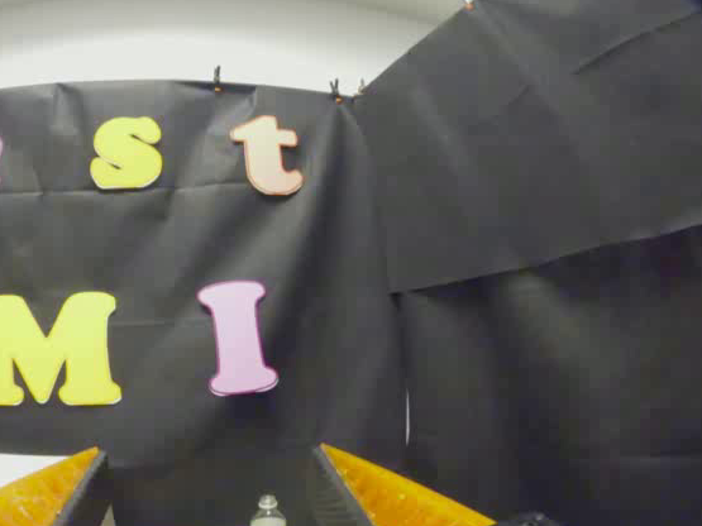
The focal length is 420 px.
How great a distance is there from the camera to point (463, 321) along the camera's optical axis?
912 millimetres

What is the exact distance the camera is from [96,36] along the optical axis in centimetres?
135.1

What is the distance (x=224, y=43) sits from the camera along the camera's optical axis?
1.60m

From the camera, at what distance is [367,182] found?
1180 millimetres

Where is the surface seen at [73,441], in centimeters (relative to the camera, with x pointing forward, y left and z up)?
(67.3, 59.3, -47.0)

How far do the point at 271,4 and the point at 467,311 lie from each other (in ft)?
6.83

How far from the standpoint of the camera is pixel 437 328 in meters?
0.97

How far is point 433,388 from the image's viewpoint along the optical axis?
3.123 ft

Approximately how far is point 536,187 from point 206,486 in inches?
40.63

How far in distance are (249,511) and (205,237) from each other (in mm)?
802

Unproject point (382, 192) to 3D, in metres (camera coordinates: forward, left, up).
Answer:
(1.146, -0.099, 0.222)

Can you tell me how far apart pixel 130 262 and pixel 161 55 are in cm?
123.9

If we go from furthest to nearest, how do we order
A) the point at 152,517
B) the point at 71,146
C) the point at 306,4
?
the point at 306,4 > the point at 71,146 > the point at 152,517

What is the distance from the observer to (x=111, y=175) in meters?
0.90

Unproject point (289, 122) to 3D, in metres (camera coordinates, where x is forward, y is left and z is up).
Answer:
(1.173, 0.159, 0.489)

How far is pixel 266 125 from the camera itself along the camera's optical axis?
112.8cm

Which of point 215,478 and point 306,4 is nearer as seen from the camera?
point 215,478

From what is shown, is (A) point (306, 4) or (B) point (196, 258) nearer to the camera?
(B) point (196, 258)

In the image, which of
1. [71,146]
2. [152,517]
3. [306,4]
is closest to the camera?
[152,517]

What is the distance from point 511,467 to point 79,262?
1.14m

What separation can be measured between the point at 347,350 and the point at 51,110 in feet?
3.71

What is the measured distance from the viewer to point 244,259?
98.8 centimetres
